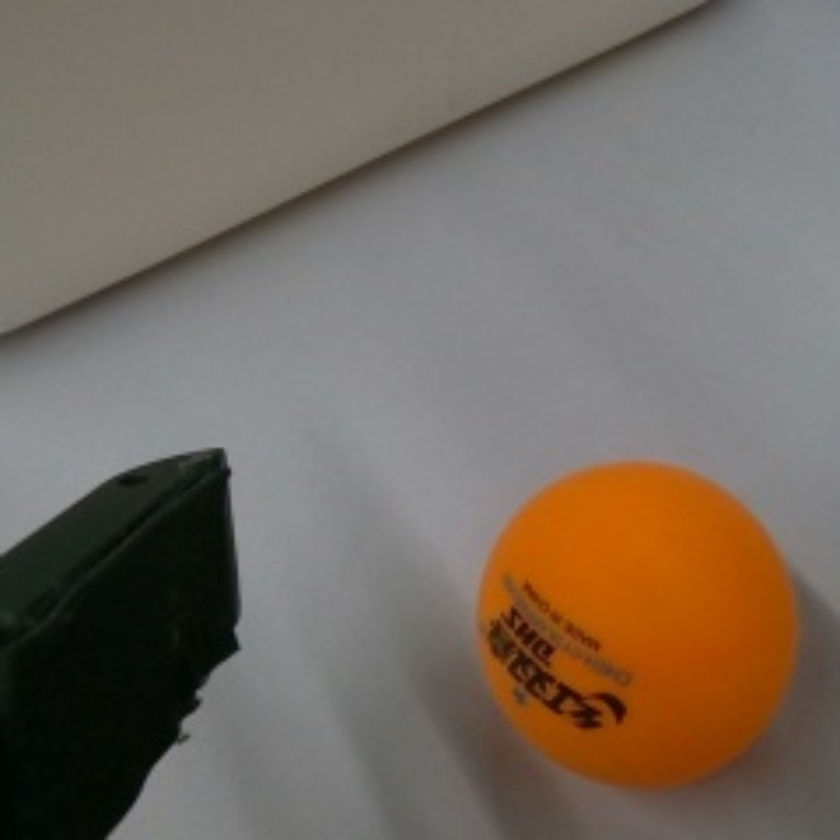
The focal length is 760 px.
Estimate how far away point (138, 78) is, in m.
0.129
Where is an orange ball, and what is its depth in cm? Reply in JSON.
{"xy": [638, 600], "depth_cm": 8.3}
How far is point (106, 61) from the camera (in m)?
0.124
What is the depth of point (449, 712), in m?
0.113
